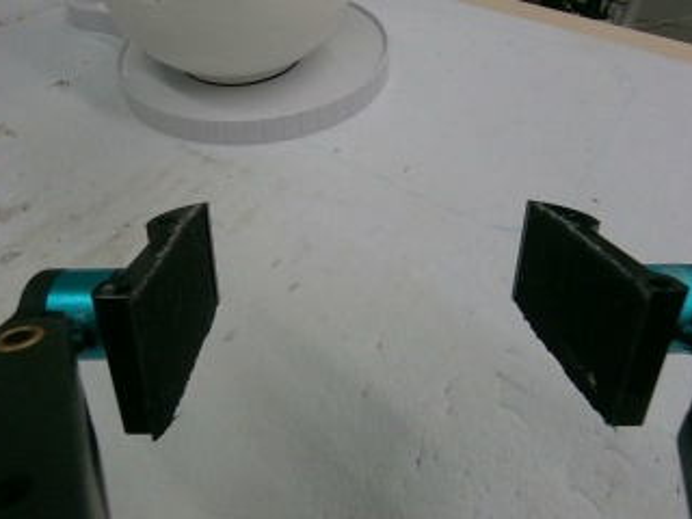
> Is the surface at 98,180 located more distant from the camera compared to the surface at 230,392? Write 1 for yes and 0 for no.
1
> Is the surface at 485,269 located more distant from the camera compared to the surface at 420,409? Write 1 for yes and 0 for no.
1
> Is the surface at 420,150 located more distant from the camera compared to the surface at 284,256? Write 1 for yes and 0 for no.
1
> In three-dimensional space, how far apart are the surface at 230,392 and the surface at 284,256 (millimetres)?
64
